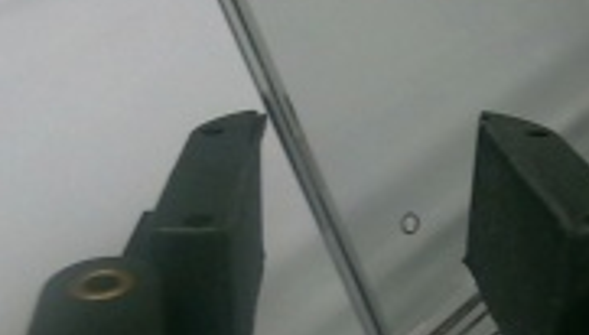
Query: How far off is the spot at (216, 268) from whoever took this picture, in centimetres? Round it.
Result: That's 8 centimetres.
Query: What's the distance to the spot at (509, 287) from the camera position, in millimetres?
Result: It's roughly 90 millimetres from the lens.
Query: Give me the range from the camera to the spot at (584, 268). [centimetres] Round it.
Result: About 7 centimetres from the camera.
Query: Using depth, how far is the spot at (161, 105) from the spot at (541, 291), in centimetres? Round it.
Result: My estimate is 12 centimetres.
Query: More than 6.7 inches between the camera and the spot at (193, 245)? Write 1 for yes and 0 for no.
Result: 0
